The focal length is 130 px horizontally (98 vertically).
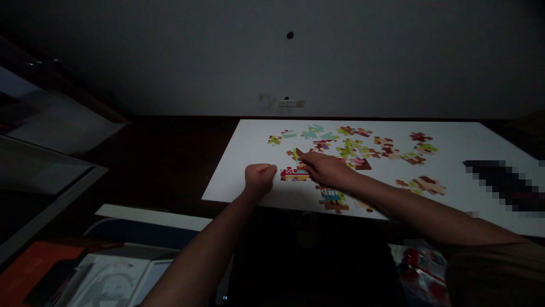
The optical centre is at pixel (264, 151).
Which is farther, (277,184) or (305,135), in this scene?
(305,135)

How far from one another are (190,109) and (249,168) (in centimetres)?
150.3

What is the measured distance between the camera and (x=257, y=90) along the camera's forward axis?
127.8 cm

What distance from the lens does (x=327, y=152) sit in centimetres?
43.1

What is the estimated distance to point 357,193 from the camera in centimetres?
28.7

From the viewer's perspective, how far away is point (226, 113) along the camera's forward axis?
4.575ft

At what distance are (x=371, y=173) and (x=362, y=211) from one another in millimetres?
140

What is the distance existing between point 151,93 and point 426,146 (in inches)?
86.95

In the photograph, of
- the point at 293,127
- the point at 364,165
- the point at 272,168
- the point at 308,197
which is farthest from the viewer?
the point at 293,127

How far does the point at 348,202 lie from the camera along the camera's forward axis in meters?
0.323

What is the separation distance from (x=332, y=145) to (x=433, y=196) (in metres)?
0.280

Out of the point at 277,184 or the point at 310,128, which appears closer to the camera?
the point at 277,184

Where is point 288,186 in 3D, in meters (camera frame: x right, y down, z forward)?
(0.067, 0.127, 0.362)

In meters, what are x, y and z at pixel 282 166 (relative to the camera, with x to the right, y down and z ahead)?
(0.058, 0.060, 0.405)

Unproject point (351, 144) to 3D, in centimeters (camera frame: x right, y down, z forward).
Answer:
(29.6, -3.4, 44.5)

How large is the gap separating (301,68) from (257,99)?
0.497 metres

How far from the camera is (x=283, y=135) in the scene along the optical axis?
1.644ft

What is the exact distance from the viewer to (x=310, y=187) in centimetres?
35.6

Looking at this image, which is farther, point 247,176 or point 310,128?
point 310,128

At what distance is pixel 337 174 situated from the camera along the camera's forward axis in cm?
30.3

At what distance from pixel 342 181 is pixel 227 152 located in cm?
36.1

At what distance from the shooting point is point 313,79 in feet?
3.713

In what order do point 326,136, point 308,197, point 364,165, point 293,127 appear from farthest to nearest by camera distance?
1. point 293,127
2. point 326,136
3. point 364,165
4. point 308,197
